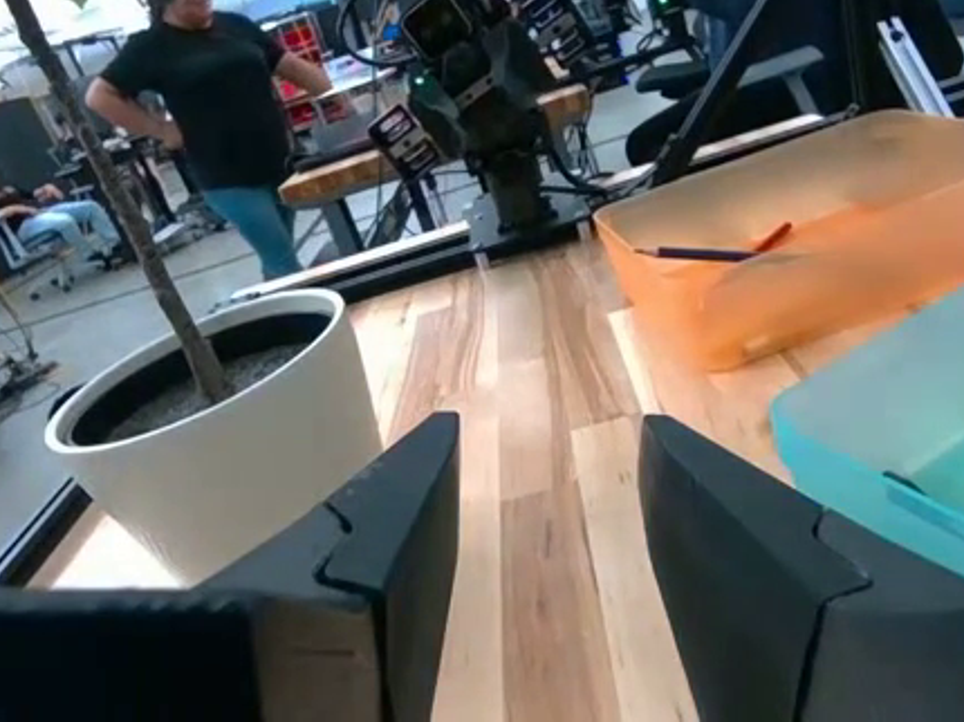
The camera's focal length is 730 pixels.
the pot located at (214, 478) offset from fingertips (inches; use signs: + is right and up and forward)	(-4.6, -3.6, 5.5)
